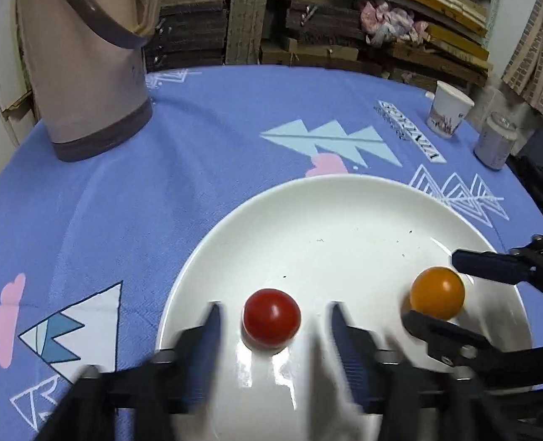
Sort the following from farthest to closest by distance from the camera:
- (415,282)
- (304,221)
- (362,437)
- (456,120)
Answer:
1. (456,120)
2. (304,221)
3. (415,282)
4. (362,437)

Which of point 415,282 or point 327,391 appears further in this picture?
point 415,282

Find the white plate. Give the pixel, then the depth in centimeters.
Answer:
(342,208), 19.0 centimeters

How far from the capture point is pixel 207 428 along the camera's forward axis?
96 millimetres

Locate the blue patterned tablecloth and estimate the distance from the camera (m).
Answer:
(208, 133), 0.283 m

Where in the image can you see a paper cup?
(450,110)

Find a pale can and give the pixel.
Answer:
[495, 141]

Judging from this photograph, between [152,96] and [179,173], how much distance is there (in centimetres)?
21.8

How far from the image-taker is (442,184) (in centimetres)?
26.5

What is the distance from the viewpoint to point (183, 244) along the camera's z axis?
7.24 inches

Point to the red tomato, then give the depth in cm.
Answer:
[272, 317], 11.9 cm

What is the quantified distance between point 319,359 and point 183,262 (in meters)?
0.112

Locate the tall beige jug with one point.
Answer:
[83, 70]

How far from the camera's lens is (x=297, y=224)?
179 millimetres

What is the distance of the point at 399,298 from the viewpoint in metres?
0.159

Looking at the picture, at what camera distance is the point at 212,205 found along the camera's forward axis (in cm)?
21.0

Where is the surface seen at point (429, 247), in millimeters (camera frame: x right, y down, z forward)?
(131, 20, 184)

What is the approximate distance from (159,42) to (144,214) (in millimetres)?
1183

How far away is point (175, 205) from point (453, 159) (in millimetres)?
379

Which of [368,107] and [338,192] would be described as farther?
[368,107]

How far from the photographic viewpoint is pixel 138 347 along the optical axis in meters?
0.132

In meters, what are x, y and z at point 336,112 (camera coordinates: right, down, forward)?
(0.093, -0.160, 0.346)

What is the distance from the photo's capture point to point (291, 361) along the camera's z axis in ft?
0.425
